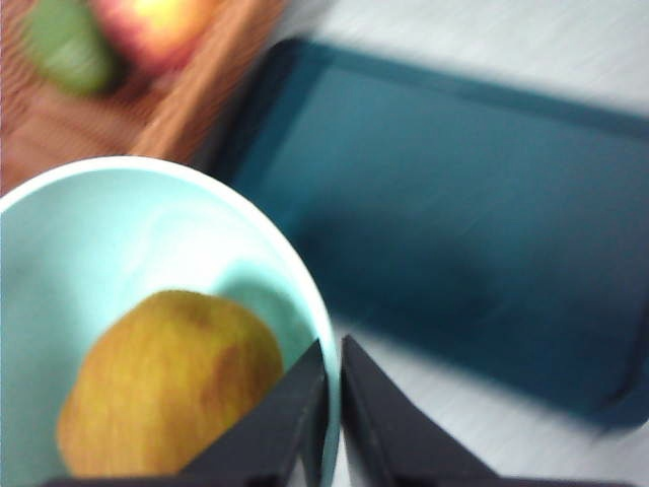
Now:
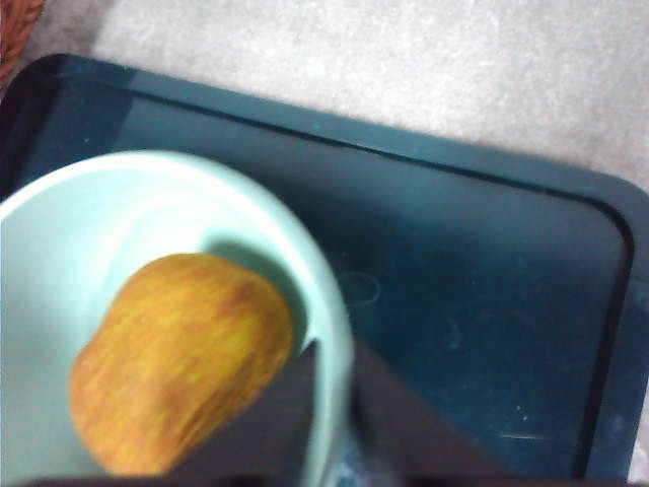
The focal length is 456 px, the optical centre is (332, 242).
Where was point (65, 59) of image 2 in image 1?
[298, 43]
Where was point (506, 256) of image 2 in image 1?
[606, 171]
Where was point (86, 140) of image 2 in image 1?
[313, 93]
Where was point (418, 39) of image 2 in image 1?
[546, 37]
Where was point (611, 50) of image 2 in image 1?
out of view
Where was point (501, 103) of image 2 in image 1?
[603, 79]
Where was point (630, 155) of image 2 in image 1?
out of view
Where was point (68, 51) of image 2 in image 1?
[300, 37]
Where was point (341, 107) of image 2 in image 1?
[491, 77]
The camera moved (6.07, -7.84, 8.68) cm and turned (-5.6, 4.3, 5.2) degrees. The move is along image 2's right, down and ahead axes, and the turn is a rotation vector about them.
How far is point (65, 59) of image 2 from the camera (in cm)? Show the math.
Match in image 1: (298, 43)
Lens distortion: small
With the camera's turn undone = (298, 43) rotated by (5.6, -4.3, -5.2) degrees = (240, -9)
Disparity in x = 240 - 65 = 175 px
Pixels from centre = 240 - 332 = -92 px
Depth = (focal length × move right - pixels from centre × move ahead) / disparity = (456 × 6.07 - (-92) × 8.68) / 175 = (2767.92 - (-798.56)) / 175 = 3566.48 / 175 = 20.4 cm
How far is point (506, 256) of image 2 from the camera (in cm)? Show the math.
Match in image 1: (606, 171)
Lens distortion: small
With the camera's turn undone = (606, 171) rotated by (5.6, -4.3, -5.2) degrees = (558, 106)
Disparity in y = 106 - 256 = -150 px
Pixels from centre = 106 - 242 = -136 px
Depth = (focal length × move down - pixels from centre × move ahead) / disparity = (456 × (-7.84) - (-136) × 8.68) / (-150) = (-3575.04 - (-1180.48)) / (-150) = -2394.56 / (-150) = 16.0 cm
